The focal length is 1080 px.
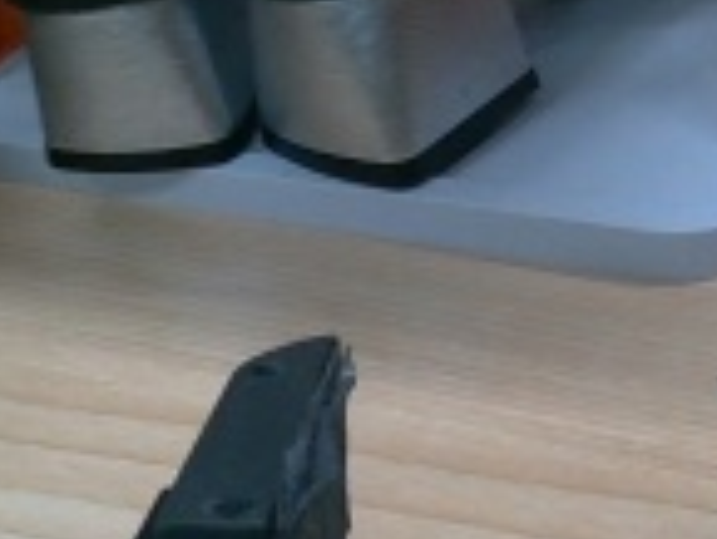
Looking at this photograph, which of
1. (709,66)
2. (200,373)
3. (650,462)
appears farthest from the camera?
(709,66)

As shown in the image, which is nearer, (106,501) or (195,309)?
(106,501)

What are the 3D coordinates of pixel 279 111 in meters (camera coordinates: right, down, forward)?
(-0.017, -0.035, 0.248)

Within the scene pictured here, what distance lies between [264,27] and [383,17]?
0.028 meters

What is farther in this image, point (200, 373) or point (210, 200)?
point (210, 200)

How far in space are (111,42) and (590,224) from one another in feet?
0.368

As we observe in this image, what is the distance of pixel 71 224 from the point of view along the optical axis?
0.915 feet

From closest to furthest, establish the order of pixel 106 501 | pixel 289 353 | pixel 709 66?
pixel 289 353 → pixel 106 501 → pixel 709 66

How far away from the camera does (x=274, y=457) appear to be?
0.082 metres

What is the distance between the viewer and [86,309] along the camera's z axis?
9.84 inches

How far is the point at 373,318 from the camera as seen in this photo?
223 millimetres

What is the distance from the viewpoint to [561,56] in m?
0.273

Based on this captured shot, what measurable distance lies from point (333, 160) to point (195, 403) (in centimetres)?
6.3

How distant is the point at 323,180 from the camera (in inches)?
9.72

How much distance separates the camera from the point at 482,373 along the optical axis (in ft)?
0.669

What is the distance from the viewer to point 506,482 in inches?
7.16

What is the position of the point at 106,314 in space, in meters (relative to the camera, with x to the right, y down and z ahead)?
(-0.056, 0.010, 0.246)

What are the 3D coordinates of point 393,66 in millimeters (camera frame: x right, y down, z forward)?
(8, -41, 225)

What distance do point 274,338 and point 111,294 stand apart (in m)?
0.048

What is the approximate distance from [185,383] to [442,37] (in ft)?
0.294

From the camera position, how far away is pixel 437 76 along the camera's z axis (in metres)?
0.232

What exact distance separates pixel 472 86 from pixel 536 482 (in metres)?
0.097

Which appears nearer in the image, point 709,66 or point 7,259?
point 709,66
